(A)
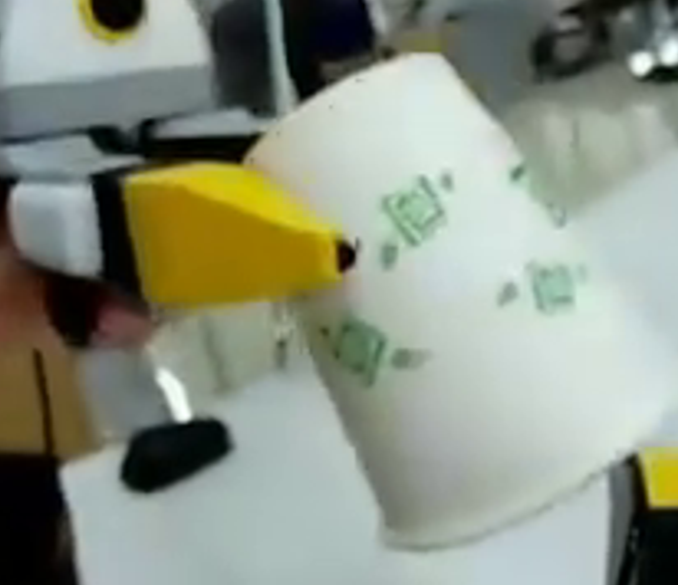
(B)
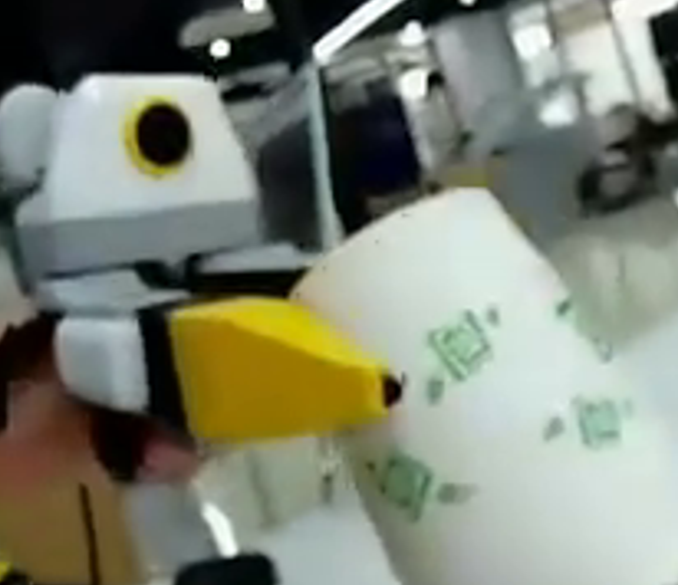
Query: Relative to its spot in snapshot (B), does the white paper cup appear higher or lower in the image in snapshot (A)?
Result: Higher.
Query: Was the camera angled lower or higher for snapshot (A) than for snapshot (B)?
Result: Lower.
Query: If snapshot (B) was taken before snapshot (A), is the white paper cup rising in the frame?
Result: Yes.
